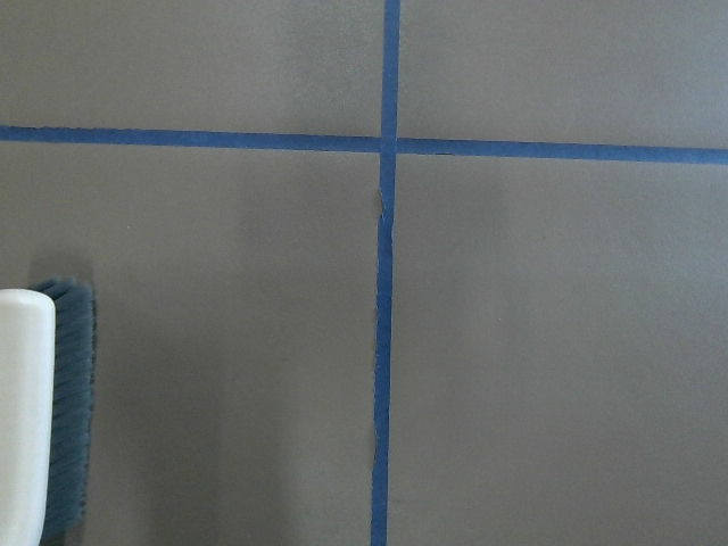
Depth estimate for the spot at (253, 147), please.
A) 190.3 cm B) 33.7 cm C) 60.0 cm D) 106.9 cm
B
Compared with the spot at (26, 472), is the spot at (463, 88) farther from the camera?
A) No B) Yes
B
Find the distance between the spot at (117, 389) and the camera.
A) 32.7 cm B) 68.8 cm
A
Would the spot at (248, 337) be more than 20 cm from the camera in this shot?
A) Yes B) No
A
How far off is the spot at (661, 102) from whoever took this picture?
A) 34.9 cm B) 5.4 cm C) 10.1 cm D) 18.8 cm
A
